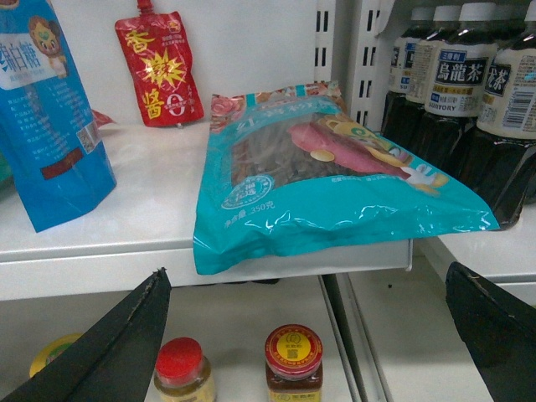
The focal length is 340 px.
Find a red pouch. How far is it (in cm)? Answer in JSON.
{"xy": [160, 72], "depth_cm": 48.1}
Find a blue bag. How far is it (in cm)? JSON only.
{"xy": [49, 126], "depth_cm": 25.6}
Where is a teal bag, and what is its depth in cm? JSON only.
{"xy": [317, 192], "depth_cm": 23.8}
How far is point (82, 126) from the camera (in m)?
0.299
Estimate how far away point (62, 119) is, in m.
0.273
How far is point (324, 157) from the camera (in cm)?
27.4
